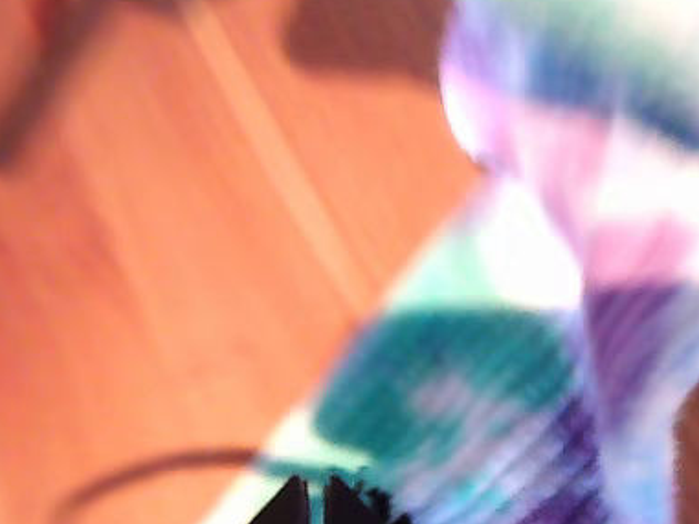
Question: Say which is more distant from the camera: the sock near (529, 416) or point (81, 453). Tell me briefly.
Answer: Given the sock near (529, 416) and point (81, 453), the farther one from the lens is point (81, 453).

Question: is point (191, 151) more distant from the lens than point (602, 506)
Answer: Yes

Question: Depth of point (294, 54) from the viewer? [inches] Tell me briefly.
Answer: Point (294, 54) is at a depth of 8 in.

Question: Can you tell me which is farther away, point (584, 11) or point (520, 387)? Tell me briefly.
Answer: Looking at point (584, 11) and point (520, 387), the one further back is point (584, 11).

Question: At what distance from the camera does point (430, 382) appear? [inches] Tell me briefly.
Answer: In camera coordinates, point (430, 382) has a depth of 6 in.

